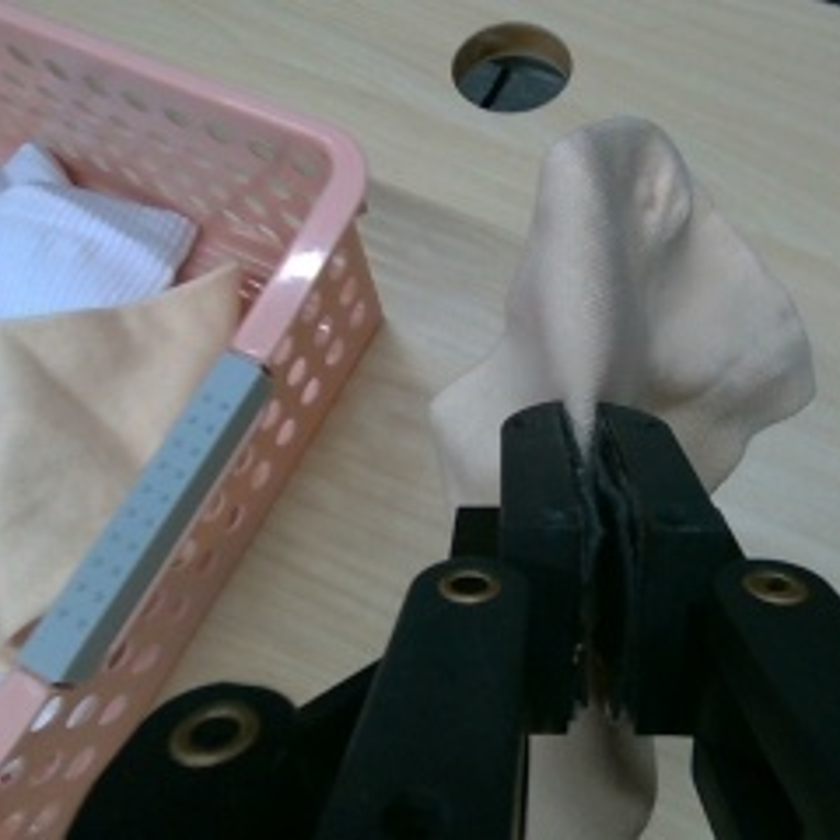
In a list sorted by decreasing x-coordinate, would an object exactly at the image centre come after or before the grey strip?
Before

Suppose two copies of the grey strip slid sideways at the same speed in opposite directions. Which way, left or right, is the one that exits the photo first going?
Left

